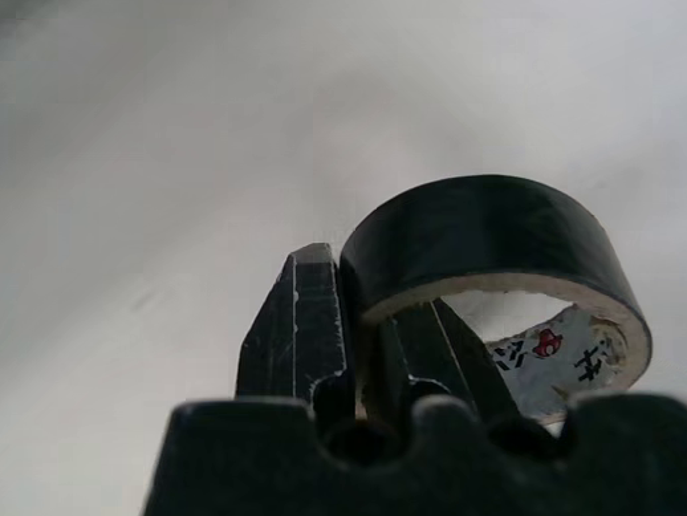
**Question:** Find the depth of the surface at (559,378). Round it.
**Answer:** 10 cm.

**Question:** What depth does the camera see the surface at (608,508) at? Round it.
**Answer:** 5 cm.

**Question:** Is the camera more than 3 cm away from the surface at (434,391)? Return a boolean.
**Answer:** True

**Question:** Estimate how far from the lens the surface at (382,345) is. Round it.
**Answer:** 7 cm.

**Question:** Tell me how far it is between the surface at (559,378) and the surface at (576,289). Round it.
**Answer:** 3 cm.

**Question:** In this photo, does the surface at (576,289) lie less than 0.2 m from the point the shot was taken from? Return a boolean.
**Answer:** True

